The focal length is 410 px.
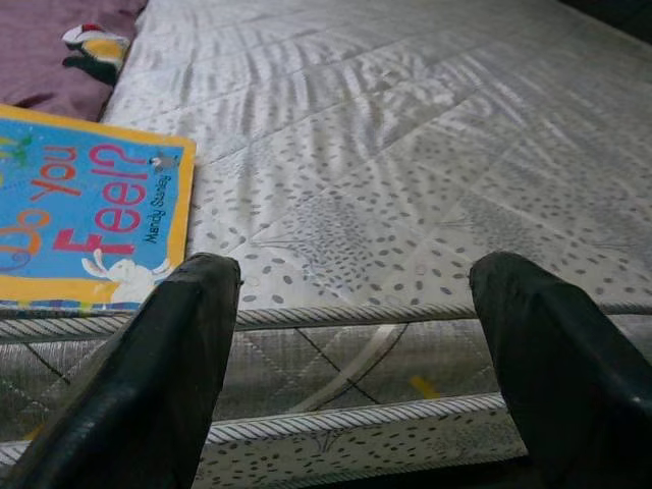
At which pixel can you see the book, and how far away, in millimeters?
(87, 219), 267 millimeters

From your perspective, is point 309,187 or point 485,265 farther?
point 309,187

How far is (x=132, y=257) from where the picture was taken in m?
0.261

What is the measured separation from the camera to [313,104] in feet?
1.593

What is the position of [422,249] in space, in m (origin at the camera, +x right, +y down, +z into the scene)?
(0.075, 0.007, 0.325)

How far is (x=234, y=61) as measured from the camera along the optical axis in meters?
0.544

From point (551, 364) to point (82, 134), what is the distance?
0.345 metres

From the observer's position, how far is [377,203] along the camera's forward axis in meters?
0.360

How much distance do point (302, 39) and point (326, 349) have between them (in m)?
0.561

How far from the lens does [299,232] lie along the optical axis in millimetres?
314

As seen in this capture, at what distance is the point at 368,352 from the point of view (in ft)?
0.861

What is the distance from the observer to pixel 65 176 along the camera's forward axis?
0.283 m

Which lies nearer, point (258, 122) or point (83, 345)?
point (83, 345)

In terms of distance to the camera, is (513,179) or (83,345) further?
(513,179)

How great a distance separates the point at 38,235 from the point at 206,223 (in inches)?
4.04

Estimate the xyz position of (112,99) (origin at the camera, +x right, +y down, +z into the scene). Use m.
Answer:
(-0.217, -0.142, 0.418)

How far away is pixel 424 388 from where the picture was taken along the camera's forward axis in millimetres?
282

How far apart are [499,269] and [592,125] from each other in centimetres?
63.4
